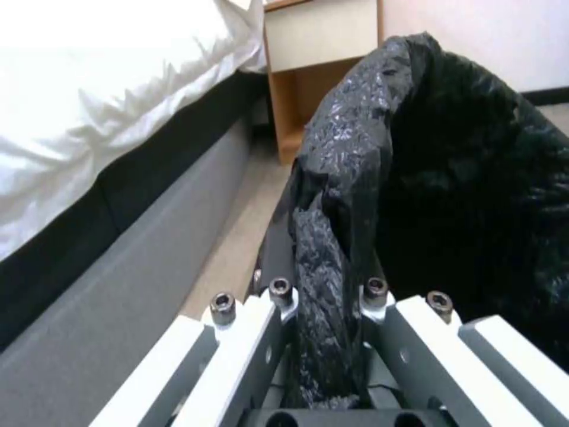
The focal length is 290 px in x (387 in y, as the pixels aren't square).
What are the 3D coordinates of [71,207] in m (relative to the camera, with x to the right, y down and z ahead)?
(-0.339, -0.011, 0.457)

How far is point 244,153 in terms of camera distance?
3.884ft

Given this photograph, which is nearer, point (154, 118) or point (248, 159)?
point (154, 118)

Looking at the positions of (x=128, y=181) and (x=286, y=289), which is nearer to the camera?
(x=286, y=289)

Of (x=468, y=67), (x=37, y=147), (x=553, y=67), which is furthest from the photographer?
(x=553, y=67)

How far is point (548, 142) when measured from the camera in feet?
0.58

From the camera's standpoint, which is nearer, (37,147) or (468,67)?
(468,67)

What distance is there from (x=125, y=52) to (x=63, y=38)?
103 millimetres

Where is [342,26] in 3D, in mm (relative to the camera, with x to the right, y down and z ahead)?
(181, -454, 924)

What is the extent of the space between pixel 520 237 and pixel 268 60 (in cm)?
96.8

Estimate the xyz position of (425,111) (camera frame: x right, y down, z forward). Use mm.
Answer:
(77, -44, 160)

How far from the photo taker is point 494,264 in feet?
0.68

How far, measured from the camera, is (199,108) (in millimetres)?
780

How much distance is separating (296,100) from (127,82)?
877 millimetres

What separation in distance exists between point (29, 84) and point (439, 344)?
498 mm

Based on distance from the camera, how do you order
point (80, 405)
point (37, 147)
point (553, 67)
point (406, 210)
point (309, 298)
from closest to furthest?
point (309, 298) < point (406, 210) < point (37, 147) < point (80, 405) < point (553, 67)

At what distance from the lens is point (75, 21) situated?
0.44m

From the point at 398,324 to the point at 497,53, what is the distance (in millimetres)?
1374

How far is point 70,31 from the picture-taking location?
1.409 feet

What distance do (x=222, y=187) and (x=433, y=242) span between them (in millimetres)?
767

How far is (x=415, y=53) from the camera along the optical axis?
0.14 m

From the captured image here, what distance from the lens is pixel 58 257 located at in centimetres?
44.3

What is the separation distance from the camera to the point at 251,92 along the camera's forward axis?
1139 millimetres
